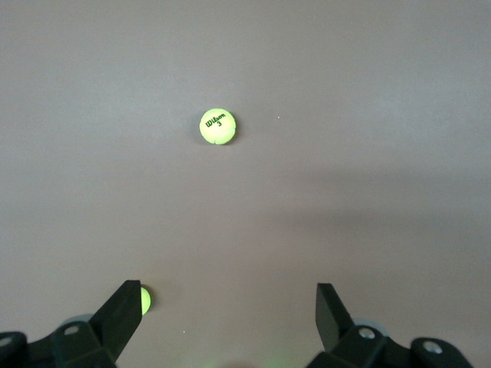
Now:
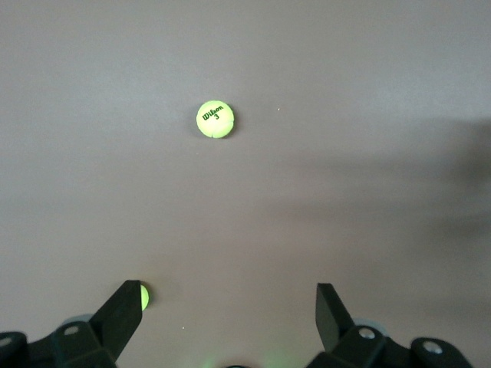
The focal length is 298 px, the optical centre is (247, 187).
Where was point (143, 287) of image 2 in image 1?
[144, 289]
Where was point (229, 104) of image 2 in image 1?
[231, 112]
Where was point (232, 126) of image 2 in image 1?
[233, 133]
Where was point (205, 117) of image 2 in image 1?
[208, 124]
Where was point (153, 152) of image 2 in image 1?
[157, 157]
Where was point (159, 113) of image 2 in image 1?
[163, 120]
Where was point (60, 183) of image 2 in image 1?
[66, 188]
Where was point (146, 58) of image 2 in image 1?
[152, 68]
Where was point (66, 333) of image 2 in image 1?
on the gripper
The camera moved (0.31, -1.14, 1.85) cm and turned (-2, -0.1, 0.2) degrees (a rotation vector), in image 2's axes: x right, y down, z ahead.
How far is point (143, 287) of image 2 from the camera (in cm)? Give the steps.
In image 1: (144, 289)
Lens distortion: small
With the camera's turn undone = (144, 289) rotated by (2, 0.1, -0.2) degrees = (146, 278)
Disparity in y = 278 - 287 = -9 px, too small to triangulate
Depth by eye: about 64.6 cm
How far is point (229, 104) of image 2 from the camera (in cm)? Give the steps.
In image 1: (231, 112)
Lens distortion: small
With the camera's turn undone = (231, 112) rotated by (2, 0.1, -0.2) degrees = (231, 101)
Disparity in y = 101 - 104 = -3 px, too small to triangulate
Depth by eye: about 58.2 cm
